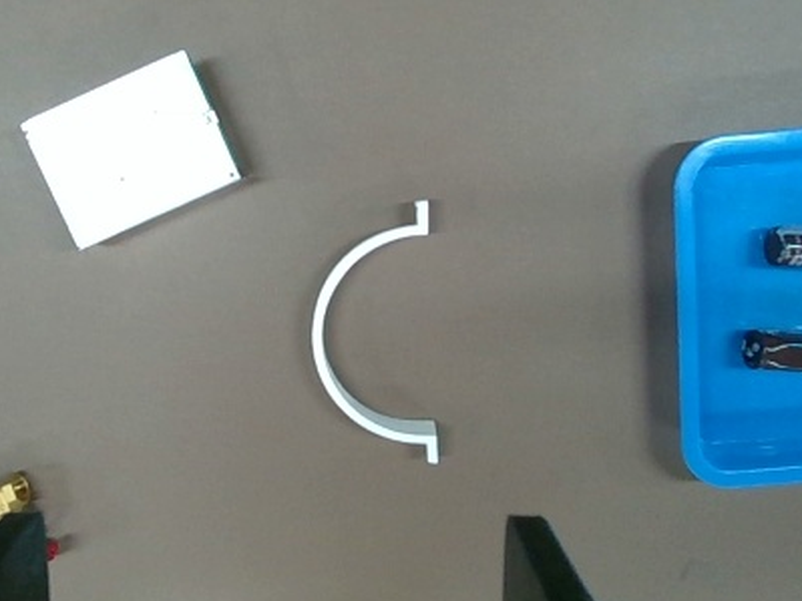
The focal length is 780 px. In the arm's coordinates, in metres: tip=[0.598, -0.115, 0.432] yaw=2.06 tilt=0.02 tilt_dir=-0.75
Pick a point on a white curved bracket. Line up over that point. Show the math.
White curved bracket: pixel (409, 431)
Where the gripper would land: (323, 294)
Error right in the picture ≈ 0.063 m
Error up in the picture ≈ -0.107 m
Picture right, in the arm's axes = (cos(yaw), sin(yaw)) = (cos(2.06), sin(2.06)) = (-0.470, 0.883)
Picture up, in the arm's axes = (-sin(yaw), cos(yaw)) = (-0.883, -0.470)
Move = error right × picture right + error up × picture up = 0.063 × (-0.470, 0.883) + (-0.107) × (-0.883, -0.470) = (0.065, 0.106) m
Target = tip + move = (0.598, -0.115) + (0.065, 0.106) = (0.663, -0.009) m
Length of the move = √(0.065² + 0.106²) = 0.124 m
Lined up before the move (within 0.02 m)? 0.124 ≥ 0.02, so no
